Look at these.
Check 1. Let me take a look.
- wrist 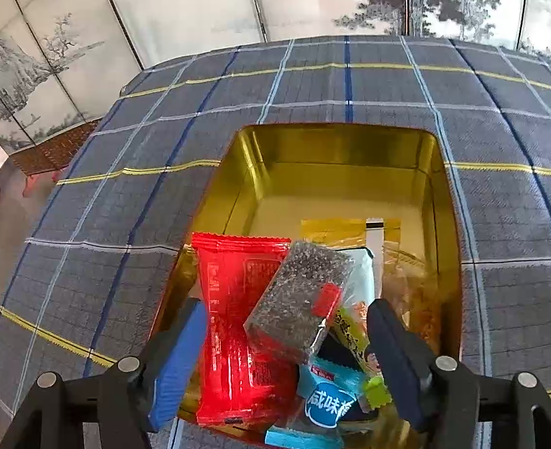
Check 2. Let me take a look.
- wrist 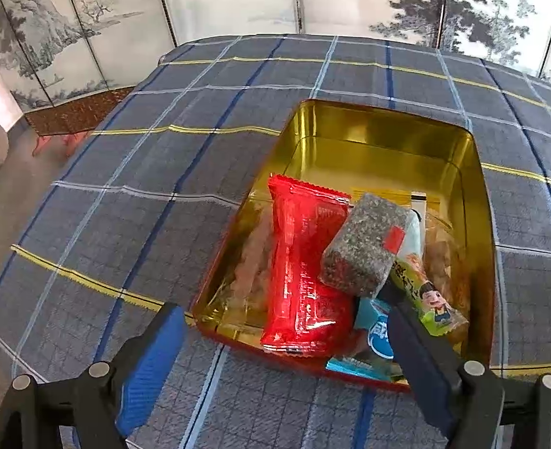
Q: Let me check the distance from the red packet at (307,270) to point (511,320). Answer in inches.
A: approx. 6.8 inches
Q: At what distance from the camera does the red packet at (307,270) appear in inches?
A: approx. 6.7 inches
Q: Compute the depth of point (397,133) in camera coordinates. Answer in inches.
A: approx. 10.8 inches
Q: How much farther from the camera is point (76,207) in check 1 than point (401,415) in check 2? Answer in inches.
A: 7.2 inches
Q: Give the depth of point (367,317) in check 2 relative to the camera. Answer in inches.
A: approx. 6.3 inches
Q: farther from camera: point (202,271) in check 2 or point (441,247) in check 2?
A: point (202,271) in check 2
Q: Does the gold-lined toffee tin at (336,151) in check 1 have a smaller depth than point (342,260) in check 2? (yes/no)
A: no
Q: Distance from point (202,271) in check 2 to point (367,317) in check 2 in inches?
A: approx. 5.3 inches
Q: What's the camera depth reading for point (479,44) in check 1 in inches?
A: approx. 16.1 inches
